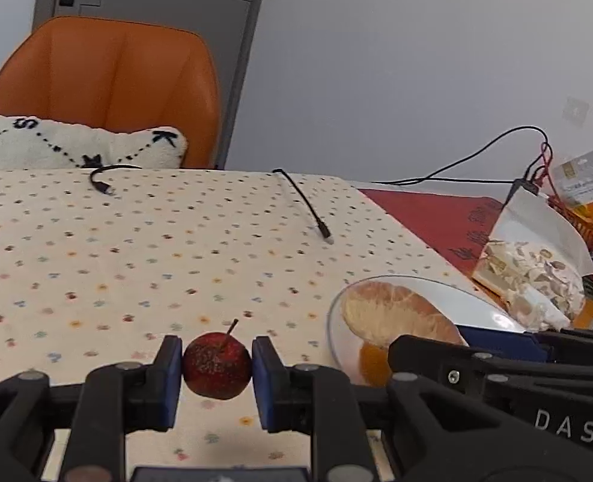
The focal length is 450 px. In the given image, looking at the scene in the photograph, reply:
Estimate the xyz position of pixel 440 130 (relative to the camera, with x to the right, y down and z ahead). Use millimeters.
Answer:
(375, -278, 1079)

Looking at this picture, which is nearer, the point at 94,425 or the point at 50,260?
the point at 94,425

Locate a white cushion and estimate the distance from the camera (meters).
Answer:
(66, 143), 0.732 meters

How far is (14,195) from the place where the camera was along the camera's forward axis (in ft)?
1.229

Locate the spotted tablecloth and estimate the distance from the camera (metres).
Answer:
(15, 273), 0.278 metres

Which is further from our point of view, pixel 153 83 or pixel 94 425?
pixel 153 83

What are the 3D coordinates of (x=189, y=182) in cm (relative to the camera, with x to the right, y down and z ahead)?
(-12.6, -7.0, 51.8)

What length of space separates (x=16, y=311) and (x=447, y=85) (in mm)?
1072

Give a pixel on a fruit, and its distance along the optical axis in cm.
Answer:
[216, 372], 13.7 cm

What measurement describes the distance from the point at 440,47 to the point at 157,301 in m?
1.035

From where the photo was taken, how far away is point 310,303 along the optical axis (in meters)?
0.362

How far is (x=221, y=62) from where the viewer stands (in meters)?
1.732

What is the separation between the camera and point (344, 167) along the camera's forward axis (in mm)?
1375

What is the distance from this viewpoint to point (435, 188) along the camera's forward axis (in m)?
1.096

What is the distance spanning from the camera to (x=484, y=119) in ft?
3.185

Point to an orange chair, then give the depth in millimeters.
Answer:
[111, 92], 840 millimeters

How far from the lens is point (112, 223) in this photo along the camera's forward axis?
382mm

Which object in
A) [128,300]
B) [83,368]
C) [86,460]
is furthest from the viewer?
[128,300]

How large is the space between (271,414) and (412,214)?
22.50 inches

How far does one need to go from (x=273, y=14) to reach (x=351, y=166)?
761 mm

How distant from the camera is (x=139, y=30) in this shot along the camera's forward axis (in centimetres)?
84.2
